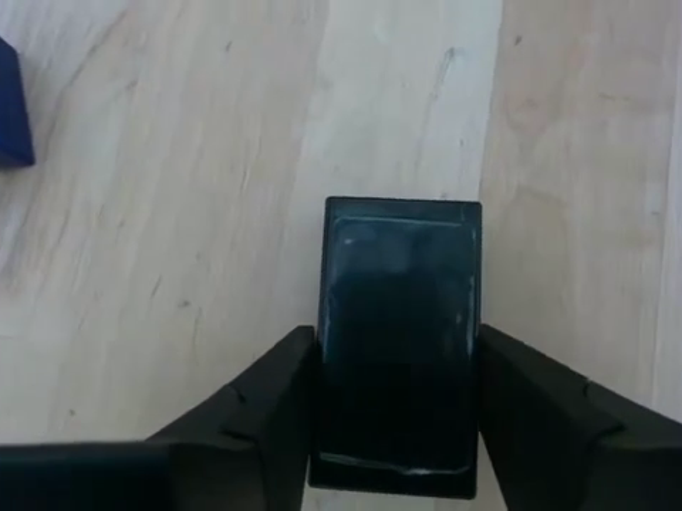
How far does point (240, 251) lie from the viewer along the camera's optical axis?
0.105 metres

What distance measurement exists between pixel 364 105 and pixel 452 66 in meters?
0.023

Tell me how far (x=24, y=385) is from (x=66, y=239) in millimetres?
33

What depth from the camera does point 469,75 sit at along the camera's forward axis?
4.32 inches

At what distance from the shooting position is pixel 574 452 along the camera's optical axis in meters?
0.062

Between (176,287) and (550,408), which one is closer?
(550,408)

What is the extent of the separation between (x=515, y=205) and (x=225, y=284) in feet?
0.226

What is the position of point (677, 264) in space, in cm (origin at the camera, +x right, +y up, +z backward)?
(7.8, -0.2, -10.5)

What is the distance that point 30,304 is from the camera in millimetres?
103

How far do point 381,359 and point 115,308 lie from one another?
6.1 cm

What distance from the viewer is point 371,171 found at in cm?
10.7

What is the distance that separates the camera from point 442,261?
0.291 feet

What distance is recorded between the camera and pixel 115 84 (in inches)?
4.28

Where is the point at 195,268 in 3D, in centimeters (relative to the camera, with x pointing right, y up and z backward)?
(-3.3, -0.3, -10.4)

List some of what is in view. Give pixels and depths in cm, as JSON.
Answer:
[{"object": "black block", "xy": [399, 341], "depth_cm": 8.8}]

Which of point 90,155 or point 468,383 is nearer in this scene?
point 468,383

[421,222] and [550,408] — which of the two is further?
[421,222]

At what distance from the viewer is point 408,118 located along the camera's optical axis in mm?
108
